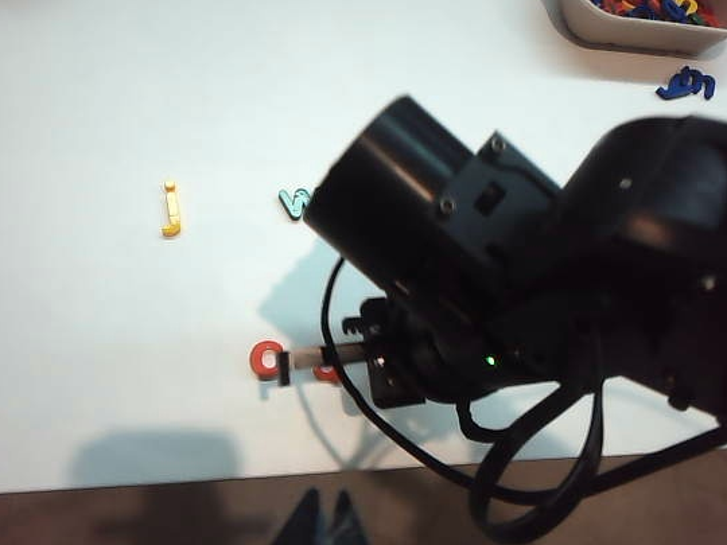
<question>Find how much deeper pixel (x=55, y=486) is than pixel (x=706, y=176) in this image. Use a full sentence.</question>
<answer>Subtracting the depth of pixel (x=706, y=176) from that of pixel (x=55, y=486) gives 0.229 meters.</answer>
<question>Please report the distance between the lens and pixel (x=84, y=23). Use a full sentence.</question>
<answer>In camera coordinates, pixel (x=84, y=23) has a depth of 0.480 meters.</answer>
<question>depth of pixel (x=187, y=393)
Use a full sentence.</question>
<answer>Pixel (x=187, y=393) lies at roughly 0.399 meters from the camera.</answer>
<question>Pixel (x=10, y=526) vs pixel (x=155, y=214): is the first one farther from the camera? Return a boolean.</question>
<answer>true</answer>
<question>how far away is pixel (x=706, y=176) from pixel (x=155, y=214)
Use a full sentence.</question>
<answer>Between pixel (x=155, y=214) and pixel (x=706, y=176), the distance is 0.373 meters.</answer>
